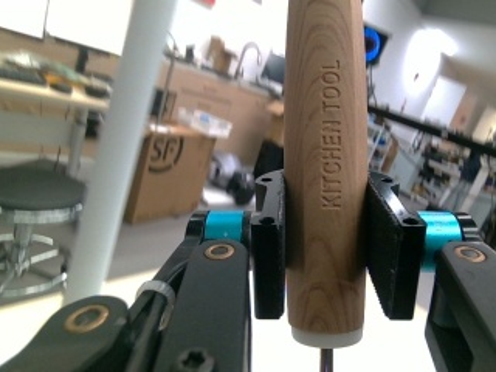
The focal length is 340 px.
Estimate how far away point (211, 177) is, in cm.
248.1
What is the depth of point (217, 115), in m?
2.931
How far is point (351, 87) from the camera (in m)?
0.085
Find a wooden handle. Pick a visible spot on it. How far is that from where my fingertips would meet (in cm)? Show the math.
Where the fingertips would meet: at (320, 208), depth: about 11.4 cm
Wooden handle: at (324, 58), depth: about 8.5 cm
Forward = object depth - fingertip depth = 8.5 - 11.4 = -2.9 cm
Right of the fingertips: about -0.1 cm
Down from the fingertips: about -4.0 cm
Straight-line distance = sqrt(forward^2 + right^2 + down^2) = sqrt((-2.9)^2 + (-0.1)^2 + (-4.0)^2) = 4.9 cm
